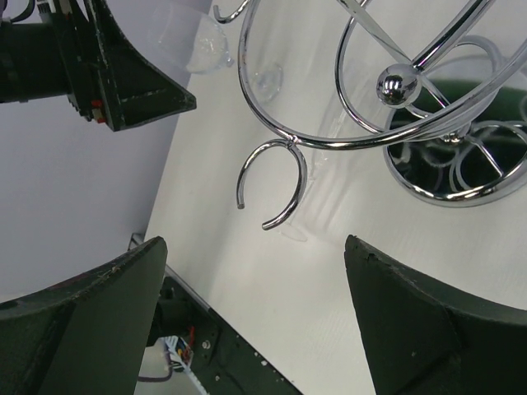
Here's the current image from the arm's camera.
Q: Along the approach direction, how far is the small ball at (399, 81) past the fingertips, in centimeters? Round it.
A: 1
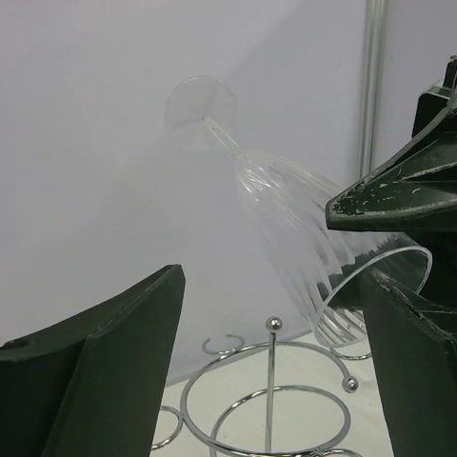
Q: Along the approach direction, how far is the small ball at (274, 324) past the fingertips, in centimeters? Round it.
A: 6
